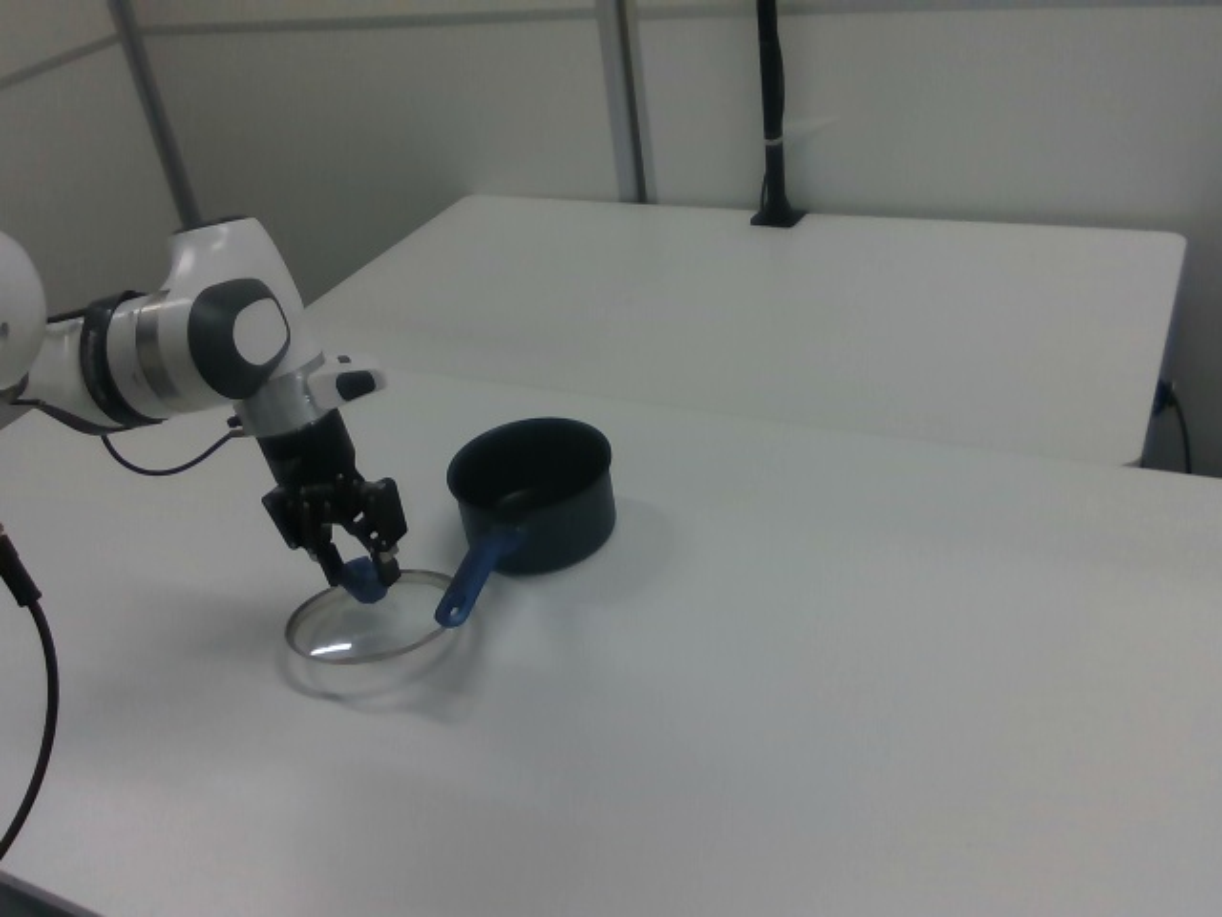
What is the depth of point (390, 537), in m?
1.04
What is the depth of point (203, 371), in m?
0.86
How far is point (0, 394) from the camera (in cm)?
81.5
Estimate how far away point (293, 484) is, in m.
1.02
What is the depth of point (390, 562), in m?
1.06
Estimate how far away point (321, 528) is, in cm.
108.2
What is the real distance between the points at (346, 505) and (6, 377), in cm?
38.2
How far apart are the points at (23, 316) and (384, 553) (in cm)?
43.9
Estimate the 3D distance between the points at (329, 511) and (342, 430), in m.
0.07
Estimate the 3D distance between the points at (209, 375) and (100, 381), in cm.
8.9
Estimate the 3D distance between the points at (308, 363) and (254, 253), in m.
0.10
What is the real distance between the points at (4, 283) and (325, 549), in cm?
47.9
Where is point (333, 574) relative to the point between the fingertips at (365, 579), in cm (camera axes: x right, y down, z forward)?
-3.2, -0.5, 0.5
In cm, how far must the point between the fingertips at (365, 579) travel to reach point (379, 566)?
4.3
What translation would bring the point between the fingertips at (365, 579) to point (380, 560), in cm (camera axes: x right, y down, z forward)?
2.1, -2.1, -3.4
